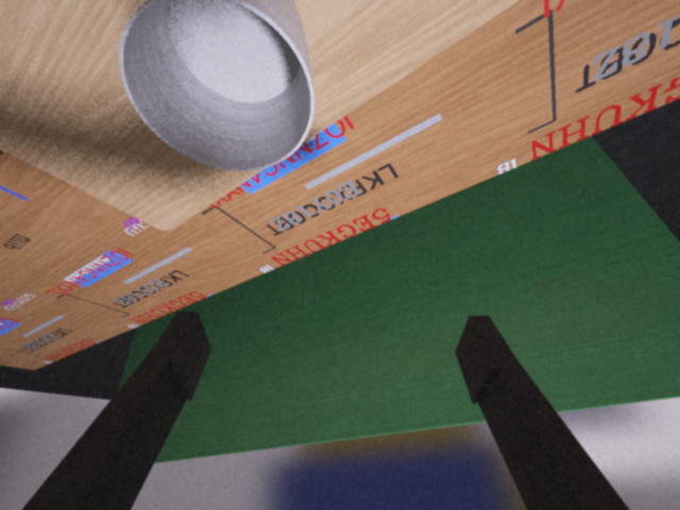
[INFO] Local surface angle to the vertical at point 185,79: 5°
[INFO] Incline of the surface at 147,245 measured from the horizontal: 0°
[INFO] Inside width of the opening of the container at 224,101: 0.108 m
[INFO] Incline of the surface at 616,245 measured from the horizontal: 90°
